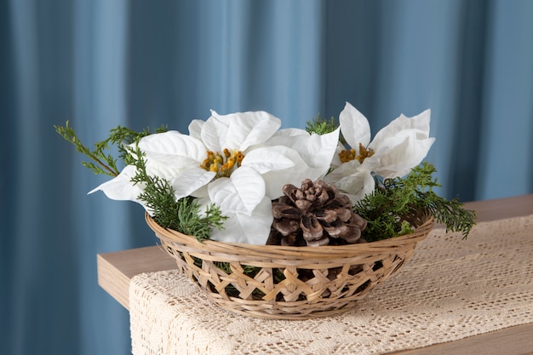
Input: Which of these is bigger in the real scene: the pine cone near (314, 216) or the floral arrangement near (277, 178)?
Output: The floral arrangement
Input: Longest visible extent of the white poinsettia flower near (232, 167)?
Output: About 9.2in
